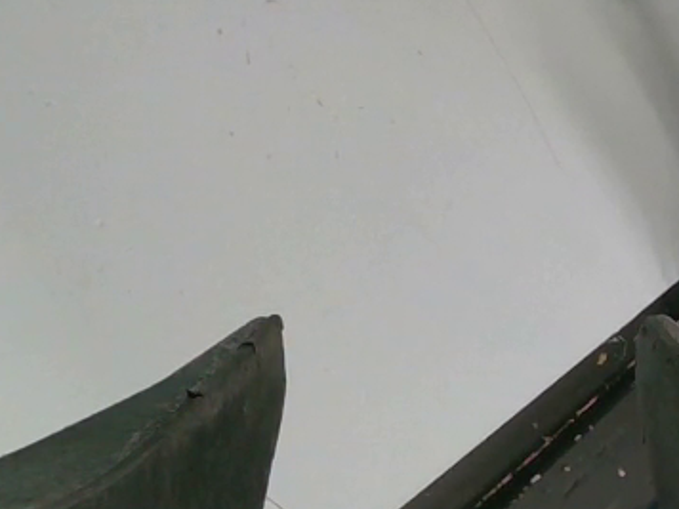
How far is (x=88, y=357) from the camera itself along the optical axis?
1.114 ft

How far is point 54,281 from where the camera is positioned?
34.2cm

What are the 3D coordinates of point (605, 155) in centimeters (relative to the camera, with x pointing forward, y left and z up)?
(49.5, -16.7, 6.2)

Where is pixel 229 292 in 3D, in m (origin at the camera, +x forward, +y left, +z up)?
(0.370, 0.046, -0.016)

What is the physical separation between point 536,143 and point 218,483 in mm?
392

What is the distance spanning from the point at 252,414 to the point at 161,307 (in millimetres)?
232

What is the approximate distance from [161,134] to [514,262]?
0.193 meters

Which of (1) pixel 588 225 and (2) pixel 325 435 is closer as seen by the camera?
(2) pixel 325 435

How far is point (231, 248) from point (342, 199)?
6.2 cm

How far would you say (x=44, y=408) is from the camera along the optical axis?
1.078 ft

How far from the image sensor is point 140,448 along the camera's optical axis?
9.3 cm

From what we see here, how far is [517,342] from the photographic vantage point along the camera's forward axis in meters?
0.428

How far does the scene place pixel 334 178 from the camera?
1.337ft

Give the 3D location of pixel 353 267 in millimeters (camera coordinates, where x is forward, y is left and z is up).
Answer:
(398, -8, -6)

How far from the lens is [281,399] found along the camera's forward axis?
0.488 ft

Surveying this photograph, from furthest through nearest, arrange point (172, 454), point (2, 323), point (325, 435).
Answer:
point (325, 435) > point (2, 323) > point (172, 454)

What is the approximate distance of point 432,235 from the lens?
1.388 ft

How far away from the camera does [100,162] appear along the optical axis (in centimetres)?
36.2

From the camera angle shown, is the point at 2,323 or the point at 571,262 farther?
the point at 571,262

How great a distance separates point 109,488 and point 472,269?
35.7 centimetres

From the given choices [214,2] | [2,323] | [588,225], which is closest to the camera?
[2,323]

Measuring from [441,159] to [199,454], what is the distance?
13.71 inches

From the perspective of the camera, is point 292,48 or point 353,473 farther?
point 292,48
